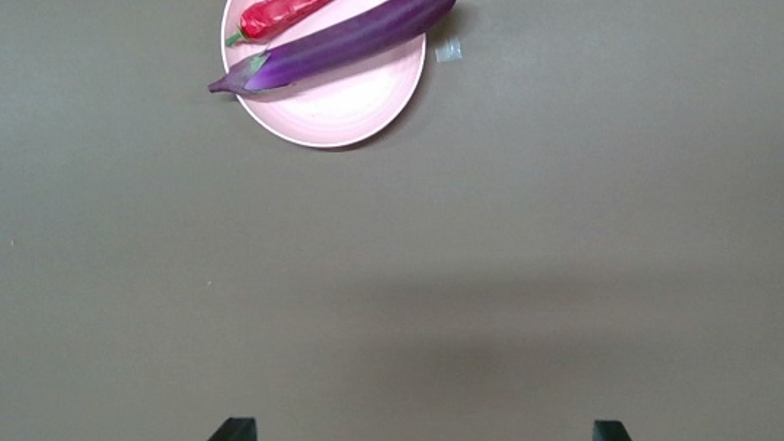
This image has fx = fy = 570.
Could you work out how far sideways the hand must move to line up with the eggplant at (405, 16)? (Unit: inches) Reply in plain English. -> Around 1.6 inches to the left.
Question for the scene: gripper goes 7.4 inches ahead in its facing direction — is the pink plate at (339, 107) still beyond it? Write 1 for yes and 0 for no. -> 1
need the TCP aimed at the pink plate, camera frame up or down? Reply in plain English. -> It has to go up to point at the pink plate.
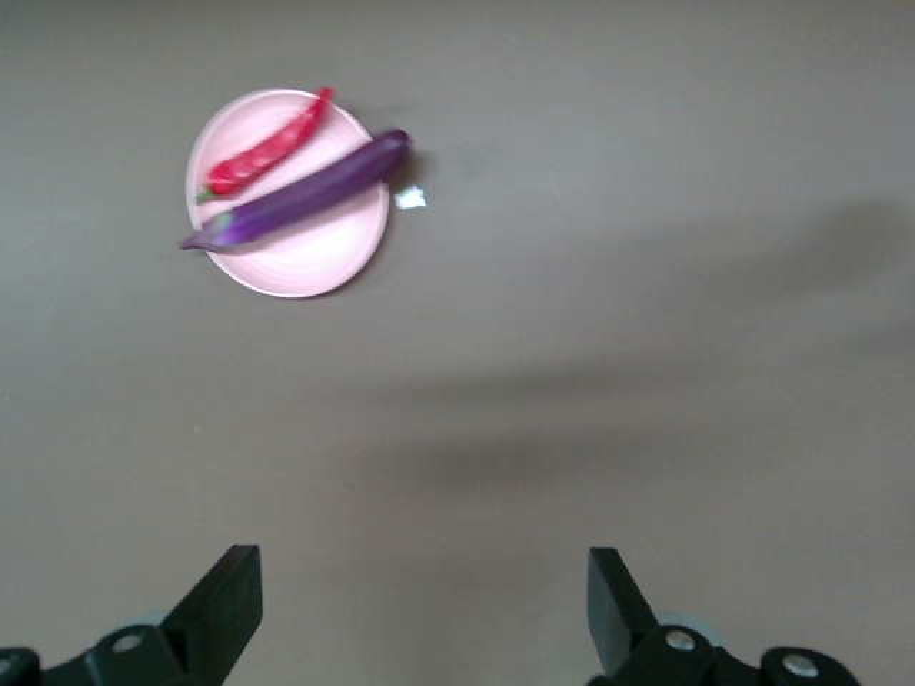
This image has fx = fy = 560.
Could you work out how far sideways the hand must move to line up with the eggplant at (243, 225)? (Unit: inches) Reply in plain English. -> Around 7.7 inches to the left.
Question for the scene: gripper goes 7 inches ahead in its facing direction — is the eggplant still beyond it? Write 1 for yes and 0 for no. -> 1
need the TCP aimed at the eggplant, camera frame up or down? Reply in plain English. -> It has to go up to point at the eggplant.
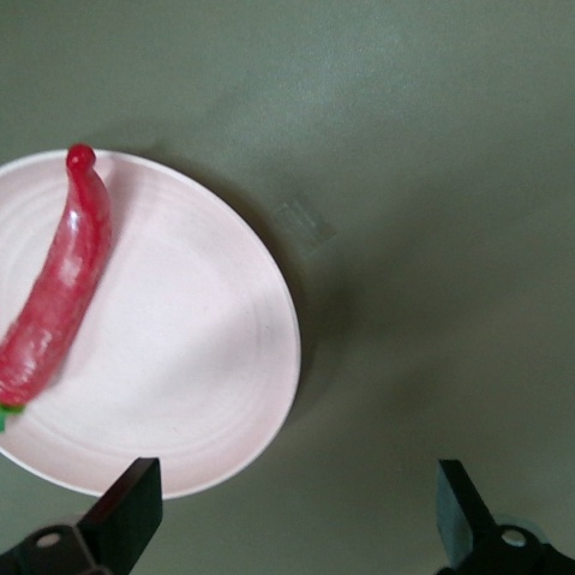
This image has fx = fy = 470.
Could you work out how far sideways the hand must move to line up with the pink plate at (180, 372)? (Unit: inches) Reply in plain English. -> Around 3.0 inches to the left.
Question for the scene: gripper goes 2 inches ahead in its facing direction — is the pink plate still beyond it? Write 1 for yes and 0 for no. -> 1
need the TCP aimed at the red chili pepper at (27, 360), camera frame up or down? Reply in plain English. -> It has to go up to point at the red chili pepper.
